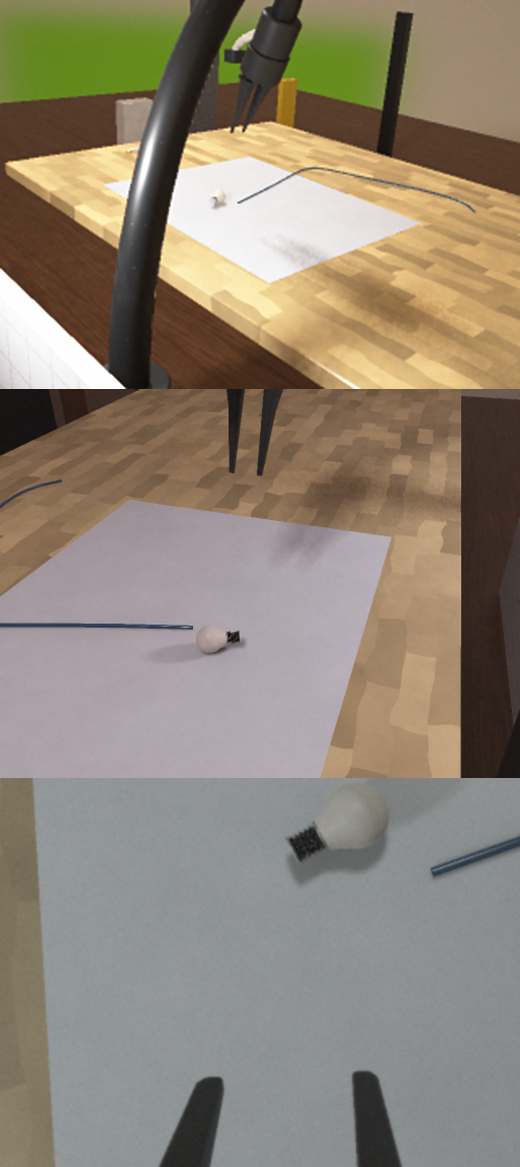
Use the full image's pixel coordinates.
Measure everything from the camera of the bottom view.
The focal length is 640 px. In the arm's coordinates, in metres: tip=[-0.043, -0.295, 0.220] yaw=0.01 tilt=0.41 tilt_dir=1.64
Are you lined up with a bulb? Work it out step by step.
Bulb: at (344, 821)
Spot straight below the gripper: (325, 972)
Error right in the picture ≈ 0.012 m
Error up in the picture ≈ 0.063 m
Picture right, in the arm's axes = (cos(yaw), sin(yaw)) = (cos(0.01), sin(0.01)) = (1.000, 0.010)
Picture up, in the arm's axes = (-sin(yaw), cos(yaw)) = (-0.010, 1.000)
Move = error right · picture right + error up · picture up = 0.012 · (1.000, 0.010) + 0.063 · (-0.010, 1.000) = (0.011, 0.063) m
Target = tip + move = (-0.043, -0.295) + (0.011, 0.063) = (-0.032, -0.232) m
Distance to move = √(0.011² + 0.063²) = 0.064 m
Lined up (within 0.02 m)? 0.064 ≥ 0.02, so no
